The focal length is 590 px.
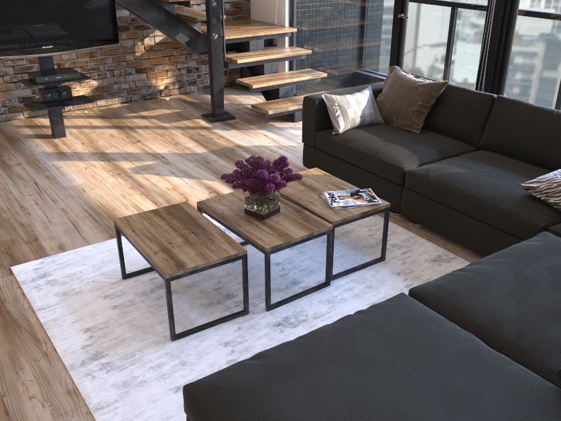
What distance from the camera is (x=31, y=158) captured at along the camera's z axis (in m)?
4.84

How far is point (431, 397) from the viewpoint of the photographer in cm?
180

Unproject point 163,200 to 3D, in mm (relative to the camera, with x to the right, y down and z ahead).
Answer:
(-804, -70, 4085)

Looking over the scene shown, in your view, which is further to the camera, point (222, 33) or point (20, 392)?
point (222, 33)

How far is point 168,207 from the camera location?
3.12 meters

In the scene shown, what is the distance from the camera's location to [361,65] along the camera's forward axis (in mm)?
5642

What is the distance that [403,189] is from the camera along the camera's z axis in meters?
3.71

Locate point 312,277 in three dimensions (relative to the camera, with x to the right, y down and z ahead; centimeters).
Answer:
(17, 36, 315)

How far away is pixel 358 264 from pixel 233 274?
2.27 feet

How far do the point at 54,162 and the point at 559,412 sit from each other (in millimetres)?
4110

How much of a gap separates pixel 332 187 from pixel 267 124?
2460 millimetres

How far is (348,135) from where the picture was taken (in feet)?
13.7

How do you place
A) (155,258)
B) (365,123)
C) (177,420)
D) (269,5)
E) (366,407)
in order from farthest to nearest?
(269,5) > (365,123) > (155,258) > (177,420) > (366,407)

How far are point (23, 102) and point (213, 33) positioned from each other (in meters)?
1.99

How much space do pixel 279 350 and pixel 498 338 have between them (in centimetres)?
79

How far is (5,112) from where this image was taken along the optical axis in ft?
18.8

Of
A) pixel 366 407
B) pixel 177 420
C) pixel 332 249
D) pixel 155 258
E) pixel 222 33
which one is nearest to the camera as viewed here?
pixel 366 407

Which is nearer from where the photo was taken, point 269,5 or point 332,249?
point 332,249

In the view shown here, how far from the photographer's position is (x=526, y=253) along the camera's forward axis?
2.62 meters

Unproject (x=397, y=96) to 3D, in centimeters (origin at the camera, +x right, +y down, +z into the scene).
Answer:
(84, -82, 430)

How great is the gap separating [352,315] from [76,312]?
140cm

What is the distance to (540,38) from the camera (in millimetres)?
4120

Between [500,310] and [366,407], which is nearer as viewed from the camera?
[366,407]
